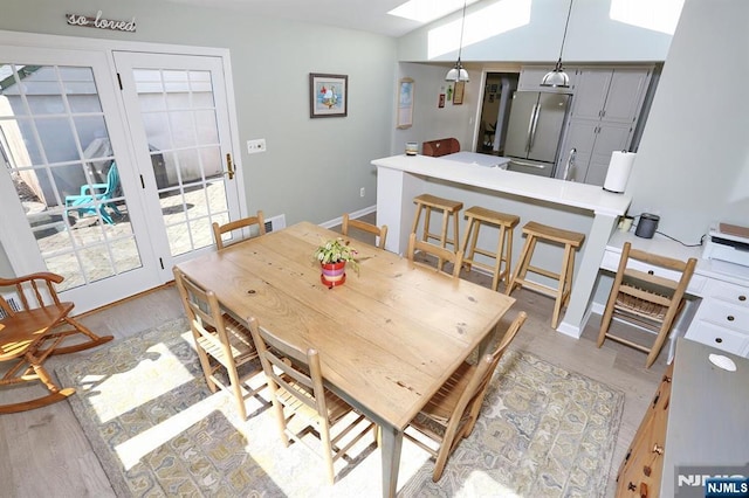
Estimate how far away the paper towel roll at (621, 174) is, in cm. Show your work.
Opposite edges: (624, 150), (613, 192)
Real span ≈ 34.9 cm
Apparent span = √((624 − 613)² + (192 − 150)²) = 43 px
Focal length ≈ 360 px
Depth = focal length × real span / apparent span = 360 × 34.9 / 43 = 292.2 cm
